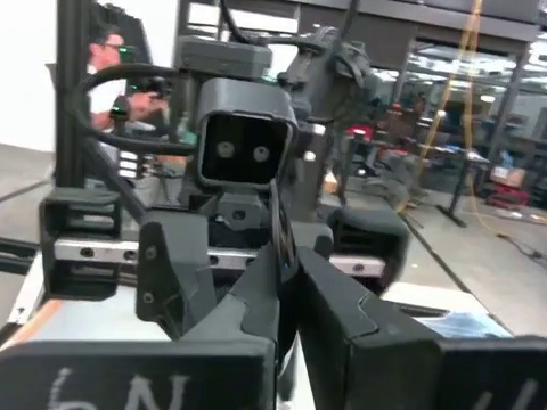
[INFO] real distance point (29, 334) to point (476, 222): 4.82 metres
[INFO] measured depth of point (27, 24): 3.60 metres
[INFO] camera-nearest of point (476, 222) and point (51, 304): point (51, 304)
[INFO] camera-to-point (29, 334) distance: 0.46 metres
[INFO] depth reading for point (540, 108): 4.41 metres
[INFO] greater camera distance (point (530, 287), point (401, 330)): point (530, 287)
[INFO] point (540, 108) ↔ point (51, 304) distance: 5.35 metres
